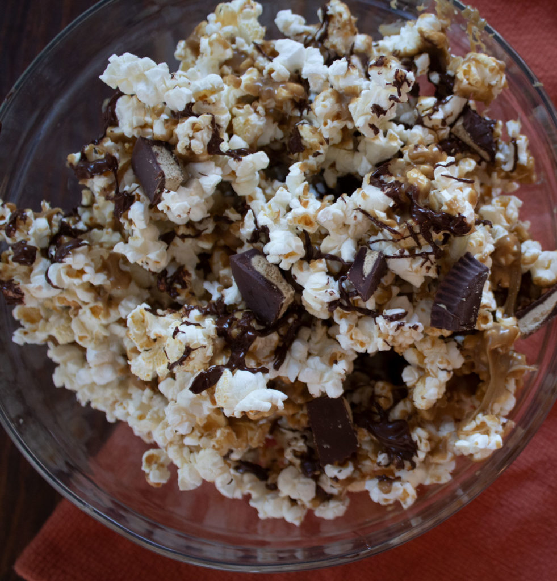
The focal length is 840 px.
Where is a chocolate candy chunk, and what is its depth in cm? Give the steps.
Location: (460, 295)
Opposite edges: (446, 329), (474, 258)
Span in pixels = √((474 − 446)² + (329 − 258)²) = 76 px
True span ≈ 2.9 cm
Depth = focal length × true span / span in pixels = 840 × 2.9 / 76 = 32.1 cm
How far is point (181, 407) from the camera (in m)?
0.352
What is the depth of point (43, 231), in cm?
36.3
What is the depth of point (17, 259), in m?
0.360
